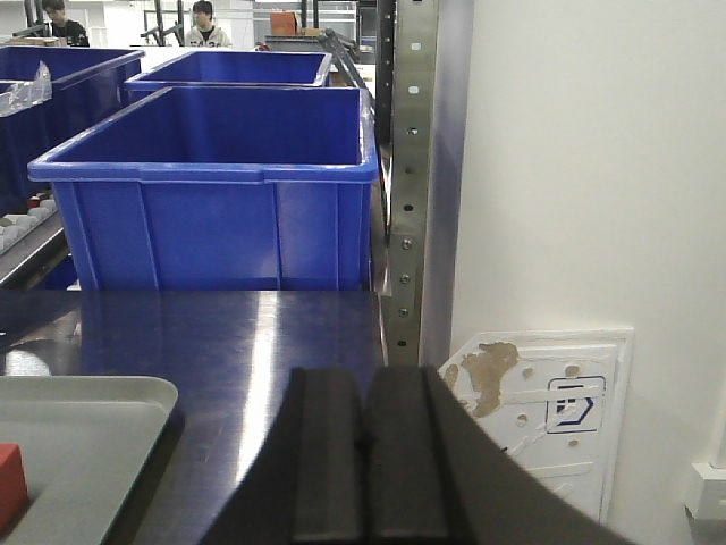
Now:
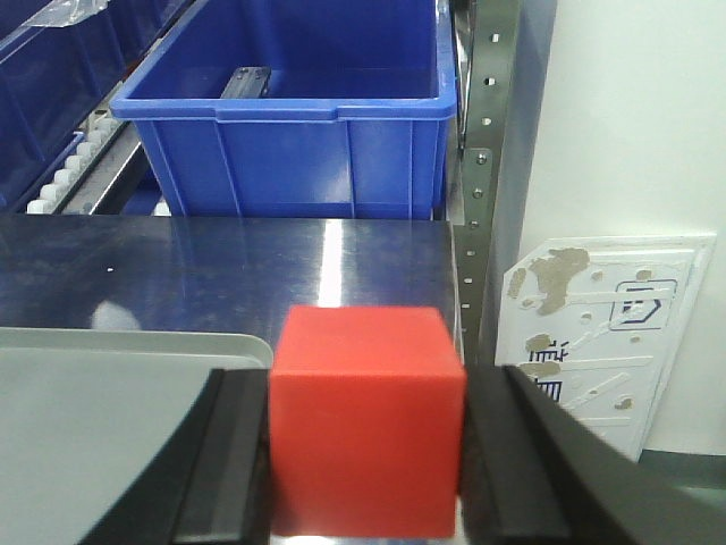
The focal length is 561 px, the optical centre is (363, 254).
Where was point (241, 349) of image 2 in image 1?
[142, 394]
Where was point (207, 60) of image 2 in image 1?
[138, 154]
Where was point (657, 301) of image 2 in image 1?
[589, 399]
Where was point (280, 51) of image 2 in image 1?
[214, 161]
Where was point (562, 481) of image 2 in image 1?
on the gripper
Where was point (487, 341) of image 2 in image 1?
hidden
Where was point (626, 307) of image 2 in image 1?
[560, 406]
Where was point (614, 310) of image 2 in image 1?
[548, 410]
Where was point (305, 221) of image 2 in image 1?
[228, 292]
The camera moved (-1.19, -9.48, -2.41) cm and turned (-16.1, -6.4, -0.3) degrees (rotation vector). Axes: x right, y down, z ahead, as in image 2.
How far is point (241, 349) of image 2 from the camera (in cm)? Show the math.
Same point in image 1: (142, 394)
Lens distortion: small
Corrected for the turn = (142, 394) rotated by (16.1, 6.4, 0.3) degrees = (217, 230)
Parallax in y = 230 - 349 = -119 px
Pixels from centre = 230 - 254 = -24 px
Depth = (focal length * move down - pixels from centre * move ahead) / parallax = (561 * (-9.48) - (-24) * (-2.41)) / (-119) = (-5318.28 - 57.84) / (-119) = -5376.12 / (-119) = 45.2 cm
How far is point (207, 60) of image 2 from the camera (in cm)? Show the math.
Same point in image 1: (138, 154)
Lens distortion: small
Corrected for the turn = (138, 154) rotated by (16.1, 6.4, 0.3) degrees = (192, -16)
Parallax in y = -16 - 60 = -76 px
Pixels from centre = -16 - 254 = -270 px
Depth = (focal length * move down - pixels from centre * move ahead) / parallax = (561 * (-9.48) - (-270) * (-2.41)) / (-76) = (-5318.28 - 650.7) / (-76) = -5968.98 / (-76) = 78.5 cm
